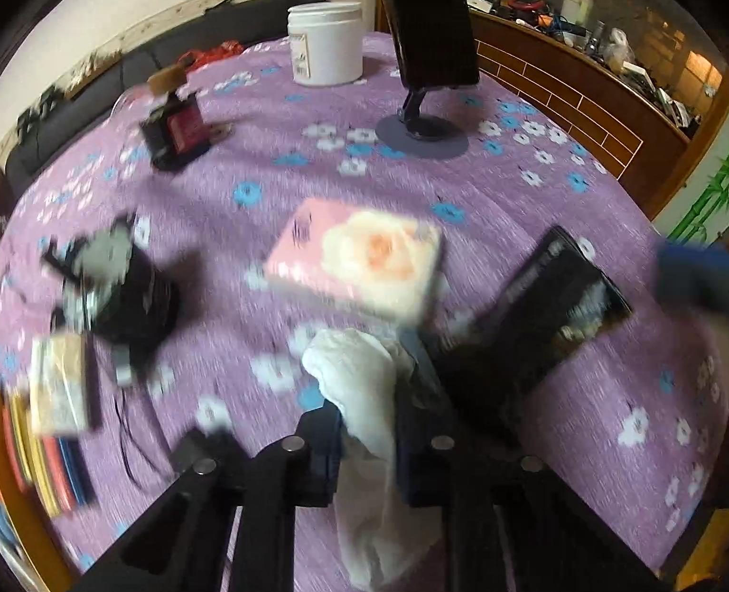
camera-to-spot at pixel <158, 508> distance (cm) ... 4
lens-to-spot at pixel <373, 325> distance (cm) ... 14
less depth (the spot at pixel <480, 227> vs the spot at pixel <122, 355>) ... spot at pixel <122, 355>
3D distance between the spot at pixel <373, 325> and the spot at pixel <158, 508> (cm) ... 11
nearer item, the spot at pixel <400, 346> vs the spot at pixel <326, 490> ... spot at pixel <326, 490>
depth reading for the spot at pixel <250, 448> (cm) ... 11
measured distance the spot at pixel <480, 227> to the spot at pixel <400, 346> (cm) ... 10
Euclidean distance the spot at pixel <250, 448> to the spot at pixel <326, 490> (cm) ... 7
